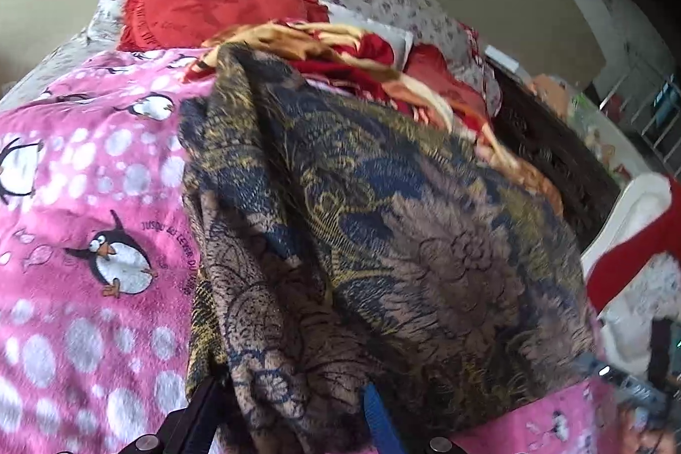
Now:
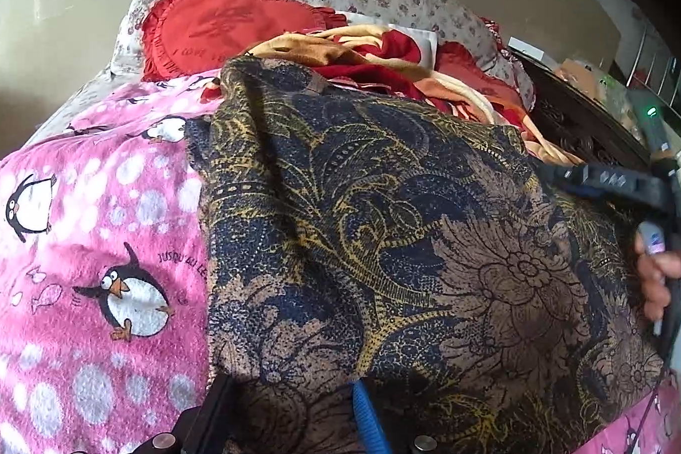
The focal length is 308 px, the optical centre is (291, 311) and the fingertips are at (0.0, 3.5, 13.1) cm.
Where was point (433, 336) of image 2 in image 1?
[376, 290]
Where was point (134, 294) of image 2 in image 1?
[120, 257]
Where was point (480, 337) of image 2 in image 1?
[417, 296]
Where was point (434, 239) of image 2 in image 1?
[384, 212]
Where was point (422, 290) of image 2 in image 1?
[371, 250]
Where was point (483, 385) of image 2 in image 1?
[419, 338]
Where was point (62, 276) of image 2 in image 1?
[51, 238]
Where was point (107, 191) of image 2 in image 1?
[96, 160]
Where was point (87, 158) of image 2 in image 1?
[75, 127]
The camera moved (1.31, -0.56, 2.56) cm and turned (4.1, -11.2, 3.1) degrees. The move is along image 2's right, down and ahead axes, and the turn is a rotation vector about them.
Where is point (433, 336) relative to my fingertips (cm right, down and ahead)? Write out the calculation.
In image 1: (376, 290)
Lens distortion: too large to triangulate
Depth ~ 13.0 cm
Right of the camera ~ 6.5 cm
Down from the camera ~ 1.1 cm
From the fingertips = (right, down, depth) - fingertips = (6.5, 1.1, 13.0) - (0.0, 3.5, 13.1) = (6.5, -2.4, -0.1) cm
Is that point where the fingertips would close? no
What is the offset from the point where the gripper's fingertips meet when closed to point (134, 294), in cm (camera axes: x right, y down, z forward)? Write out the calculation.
In image 1: (120, 257)
Lens distortion: too large to triangulate
Depth ~ 13.2 cm
Right of the camera ~ -7.5 cm
Down from the camera ~ -0.8 cm
From the fingertips = (right, down, depth) - fingertips = (-7.5, -0.8, 13.2) - (0.0, 3.5, 13.1) = (-7.5, -4.3, 0.1) cm
Is that point where the fingertips would close? no
